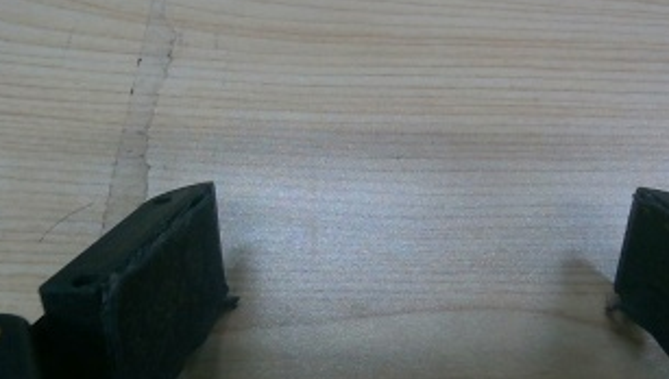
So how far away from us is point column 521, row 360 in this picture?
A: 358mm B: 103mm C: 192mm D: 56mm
B
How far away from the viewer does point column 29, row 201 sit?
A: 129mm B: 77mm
A
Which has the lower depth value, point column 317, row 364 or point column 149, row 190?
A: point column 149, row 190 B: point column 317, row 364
B
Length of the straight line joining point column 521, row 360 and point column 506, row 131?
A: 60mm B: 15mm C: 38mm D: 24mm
A
